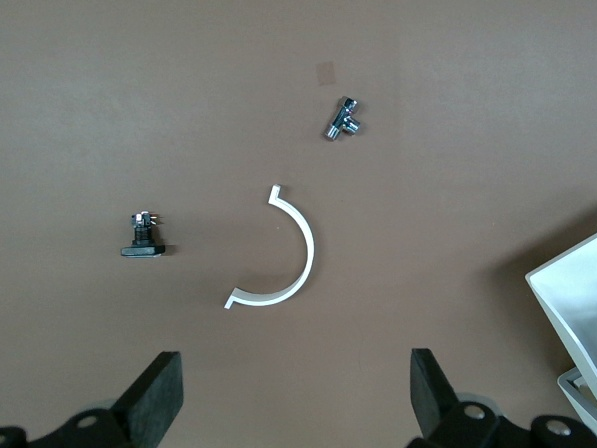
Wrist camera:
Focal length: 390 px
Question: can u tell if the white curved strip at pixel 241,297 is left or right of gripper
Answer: left

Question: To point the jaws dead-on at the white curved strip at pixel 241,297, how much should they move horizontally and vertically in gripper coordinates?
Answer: left by 0.109 metres, then down by 0.096 metres

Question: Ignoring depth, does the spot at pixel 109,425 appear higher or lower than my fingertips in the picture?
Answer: lower

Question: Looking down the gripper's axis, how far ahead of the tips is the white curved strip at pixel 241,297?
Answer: 0.389 metres

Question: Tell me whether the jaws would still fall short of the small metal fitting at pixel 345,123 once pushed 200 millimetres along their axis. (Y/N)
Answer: Y

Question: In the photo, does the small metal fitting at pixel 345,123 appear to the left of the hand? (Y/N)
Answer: N

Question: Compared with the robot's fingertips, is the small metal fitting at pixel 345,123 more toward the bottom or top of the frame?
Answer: top

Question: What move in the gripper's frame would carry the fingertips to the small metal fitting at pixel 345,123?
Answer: right by 0.040 metres, then up by 0.150 metres, then forward by 0.372 metres

